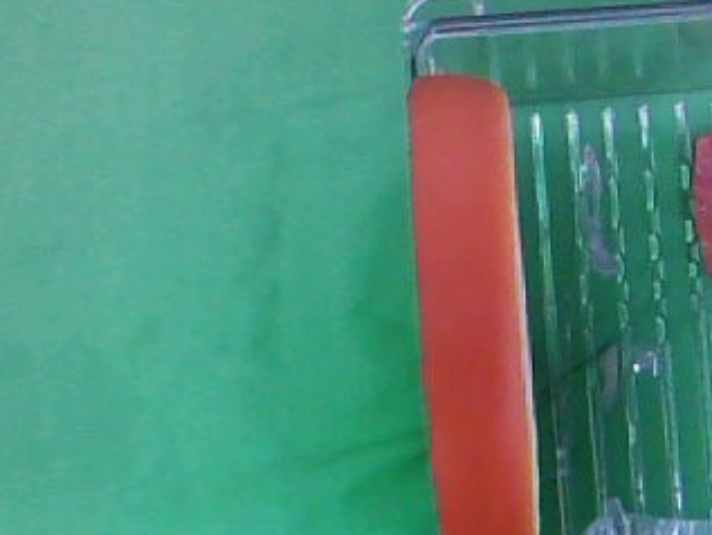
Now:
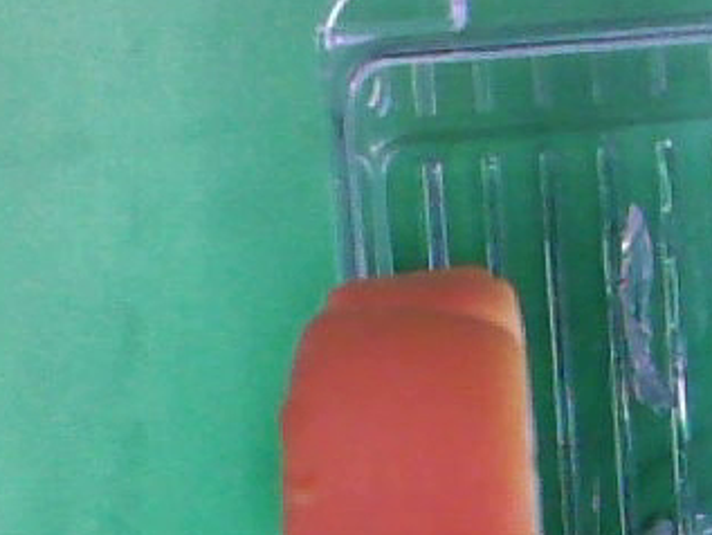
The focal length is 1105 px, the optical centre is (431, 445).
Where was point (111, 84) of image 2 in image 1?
[266, 74]
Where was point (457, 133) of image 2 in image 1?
hidden
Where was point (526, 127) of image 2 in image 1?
[521, 100]
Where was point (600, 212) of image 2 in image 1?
[568, 152]
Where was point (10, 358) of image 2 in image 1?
[198, 240]
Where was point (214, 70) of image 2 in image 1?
[329, 66]
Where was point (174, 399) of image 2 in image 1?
[299, 267]
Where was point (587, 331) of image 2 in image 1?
[561, 226]
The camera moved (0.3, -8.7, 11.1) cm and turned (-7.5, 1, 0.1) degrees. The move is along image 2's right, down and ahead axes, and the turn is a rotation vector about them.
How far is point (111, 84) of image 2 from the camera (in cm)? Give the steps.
Match in image 1: (266, 74)
Lens distortion: small
With the camera's turn undone = (266, 74) rotated by (7.5, -1, -0.1) degrees = (236, -96)
Shift in y = -96 - 84 = -180 px
Pixels from centre = -96 - 445 = -541 px
Depth = (focal length * move down - pixels from centre * move ahead) / shift = (1105 * (-8.7) - (-541) * 11.1) / (-180) = (-9613.5 - (-6005.1)) / (-180) = -3608.4 / (-180) = 20.0 cm
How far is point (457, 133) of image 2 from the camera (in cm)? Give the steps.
Match in image 1: hidden, so can't triangulate
Depth by eye ~ 20.7 cm
